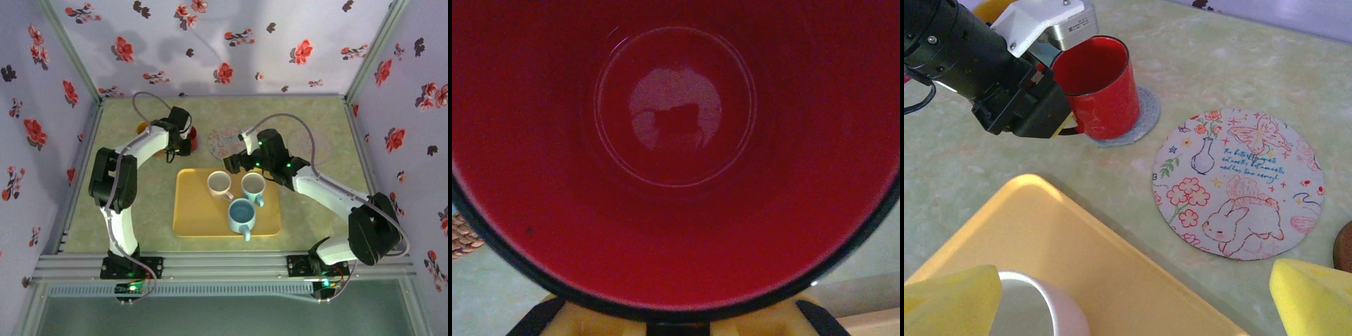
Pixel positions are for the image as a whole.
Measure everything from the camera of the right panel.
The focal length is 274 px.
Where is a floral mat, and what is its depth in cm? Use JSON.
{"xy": [1240, 182], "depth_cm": 28.5}
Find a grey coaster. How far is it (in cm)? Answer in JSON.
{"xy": [1146, 115], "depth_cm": 35.1}
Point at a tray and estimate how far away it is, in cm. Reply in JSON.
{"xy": [1079, 246], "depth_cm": 27.6}
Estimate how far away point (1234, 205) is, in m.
0.273
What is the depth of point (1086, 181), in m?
0.320
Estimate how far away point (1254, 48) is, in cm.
39.0
